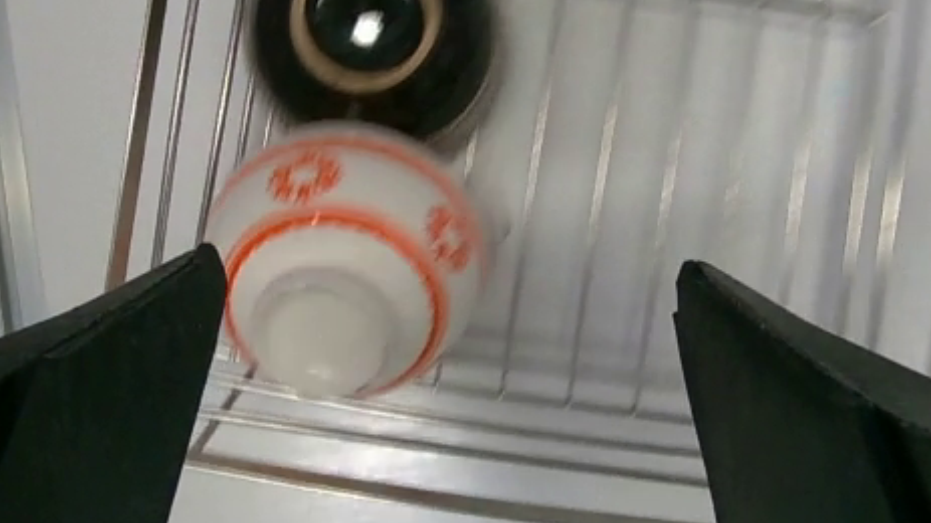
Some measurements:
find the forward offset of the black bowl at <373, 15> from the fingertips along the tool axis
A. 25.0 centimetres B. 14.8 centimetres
B. 14.8 centimetres
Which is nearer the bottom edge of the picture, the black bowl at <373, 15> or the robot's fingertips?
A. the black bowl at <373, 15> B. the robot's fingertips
B. the robot's fingertips
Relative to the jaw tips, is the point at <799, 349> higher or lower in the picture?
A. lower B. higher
A. lower
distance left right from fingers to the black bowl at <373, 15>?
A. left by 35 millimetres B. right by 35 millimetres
A. left by 35 millimetres
